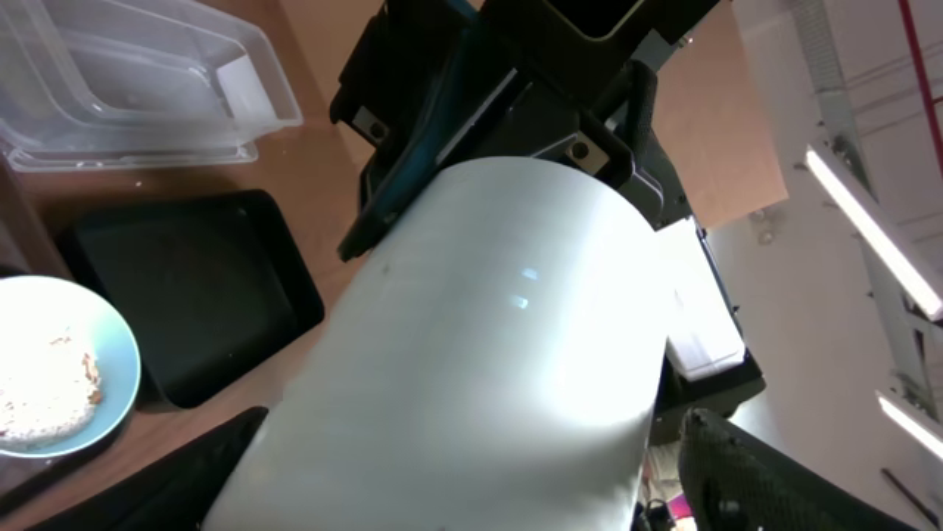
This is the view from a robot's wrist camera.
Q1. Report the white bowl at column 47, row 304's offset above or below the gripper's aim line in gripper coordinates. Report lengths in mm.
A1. It's 103 millimetres down.

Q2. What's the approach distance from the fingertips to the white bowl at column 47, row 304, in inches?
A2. I'd say 8.8 inches.

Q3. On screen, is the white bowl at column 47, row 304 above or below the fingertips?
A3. In the photo, the white bowl at column 47, row 304 is above the fingertips.

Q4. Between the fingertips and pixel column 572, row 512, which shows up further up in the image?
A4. The fingertips are further up in the image.

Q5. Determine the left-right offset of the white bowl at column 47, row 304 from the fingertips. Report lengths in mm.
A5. 310 millimetres left or so.

